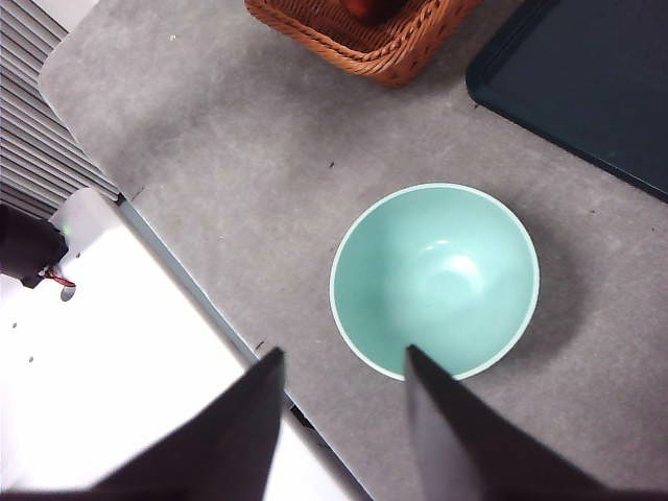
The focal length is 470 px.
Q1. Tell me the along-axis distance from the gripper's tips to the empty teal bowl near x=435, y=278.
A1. 189 millimeters

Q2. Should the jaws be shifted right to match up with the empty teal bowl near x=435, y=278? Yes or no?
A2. Yes

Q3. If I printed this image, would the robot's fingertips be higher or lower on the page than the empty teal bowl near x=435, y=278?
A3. Lower

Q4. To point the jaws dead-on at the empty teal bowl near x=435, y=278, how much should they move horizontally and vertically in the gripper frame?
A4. Right: 64 millimeters / down: 63 millimeters

